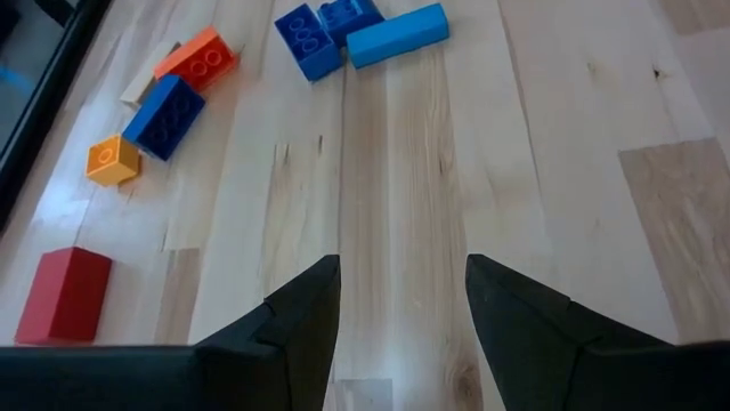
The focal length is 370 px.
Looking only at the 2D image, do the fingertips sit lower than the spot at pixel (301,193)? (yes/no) Yes.
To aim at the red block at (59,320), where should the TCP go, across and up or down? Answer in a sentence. Shift 20.7 cm left and 9.1 cm down.
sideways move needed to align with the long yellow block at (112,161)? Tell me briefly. From here, 21.9 cm left.
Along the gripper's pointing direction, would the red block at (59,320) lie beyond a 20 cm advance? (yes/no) no
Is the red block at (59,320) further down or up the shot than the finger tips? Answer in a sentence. In the shot, the red block at (59,320) appears further down.
